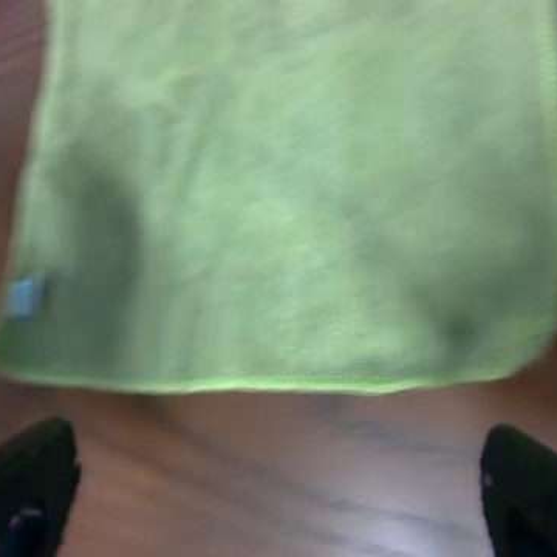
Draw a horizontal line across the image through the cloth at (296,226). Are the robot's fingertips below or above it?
below
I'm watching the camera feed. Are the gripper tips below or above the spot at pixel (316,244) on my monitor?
below
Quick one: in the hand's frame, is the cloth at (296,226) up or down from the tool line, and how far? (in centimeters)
0.9 up
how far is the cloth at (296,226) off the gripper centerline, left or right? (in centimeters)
0.7 to the right
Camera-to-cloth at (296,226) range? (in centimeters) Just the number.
19.2
